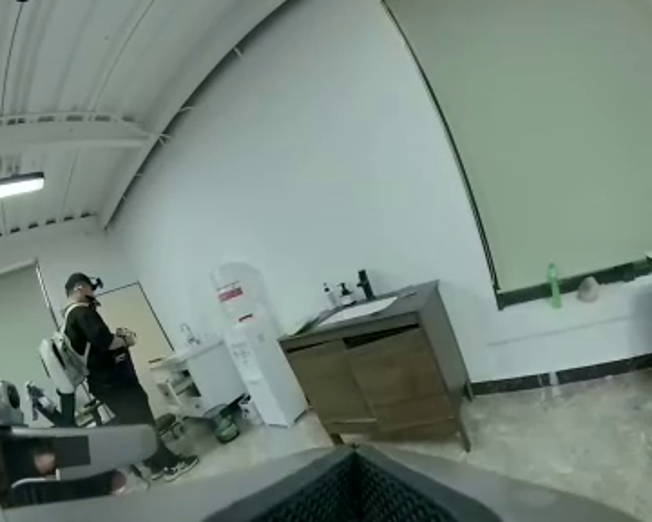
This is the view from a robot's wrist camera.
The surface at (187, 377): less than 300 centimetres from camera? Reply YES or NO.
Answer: YES
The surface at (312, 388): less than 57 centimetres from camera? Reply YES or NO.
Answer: NO
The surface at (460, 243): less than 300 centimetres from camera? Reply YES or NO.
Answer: YES
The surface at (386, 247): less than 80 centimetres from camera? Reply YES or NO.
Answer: NO
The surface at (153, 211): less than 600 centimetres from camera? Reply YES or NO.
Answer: YES
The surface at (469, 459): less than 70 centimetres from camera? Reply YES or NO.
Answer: NO
